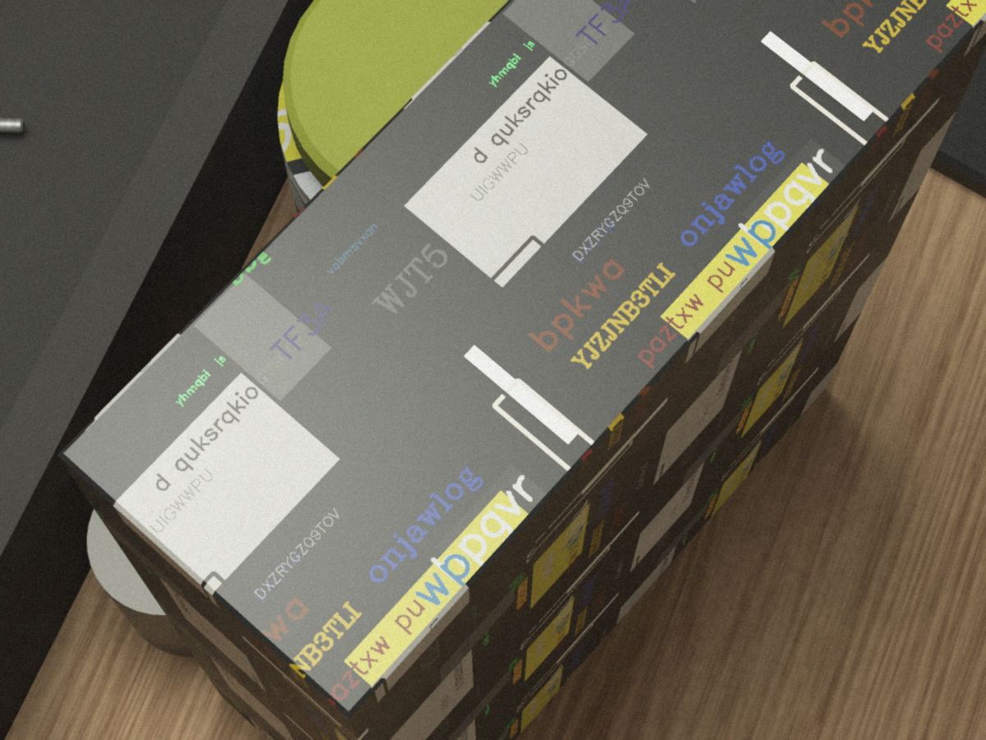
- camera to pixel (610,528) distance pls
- That's 42.4 centimetres.
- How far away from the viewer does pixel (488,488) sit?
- 34.3 centimetres, roughly.
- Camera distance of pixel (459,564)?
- Approximately 33.9 centimetres.
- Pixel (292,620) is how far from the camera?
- I'd say 33.6 centimetres.
